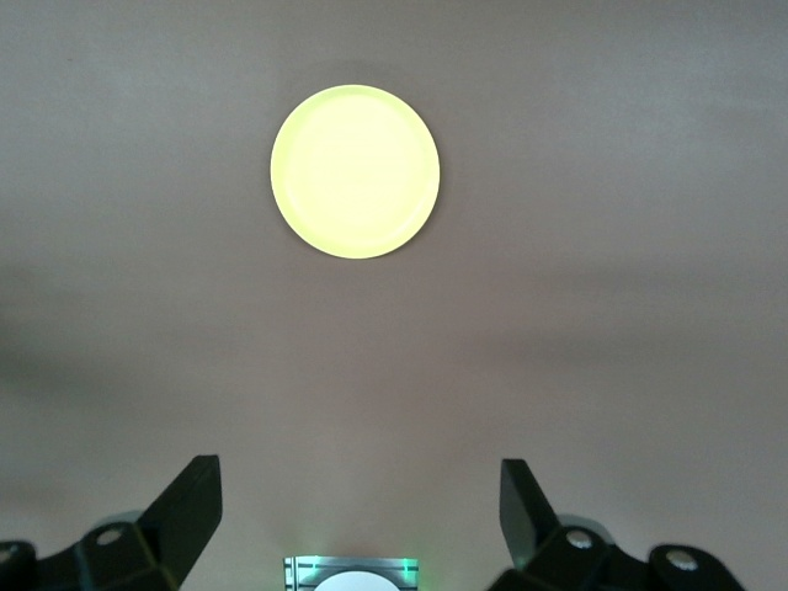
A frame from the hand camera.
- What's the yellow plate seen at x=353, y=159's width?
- 0.186 meters
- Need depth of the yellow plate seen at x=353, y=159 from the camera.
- 0.532 meters
